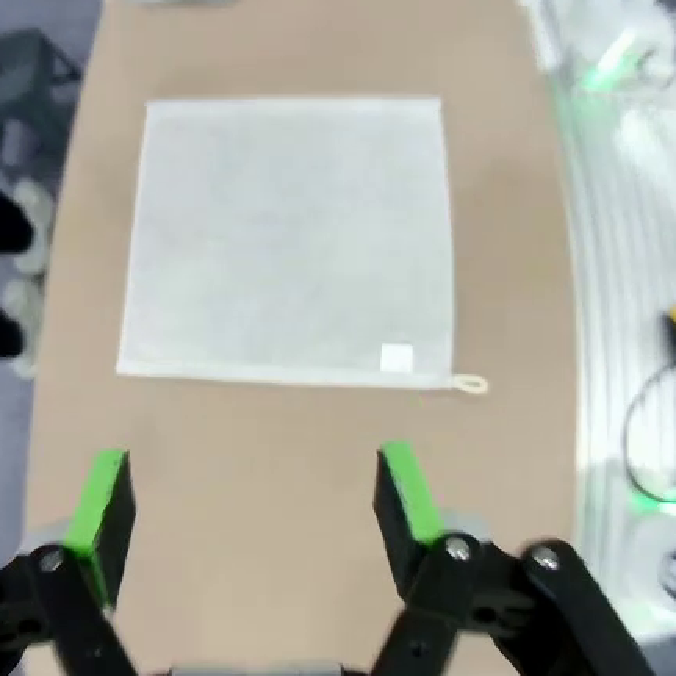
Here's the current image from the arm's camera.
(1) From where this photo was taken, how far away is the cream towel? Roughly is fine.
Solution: 609 mm.
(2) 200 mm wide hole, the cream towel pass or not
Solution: No.
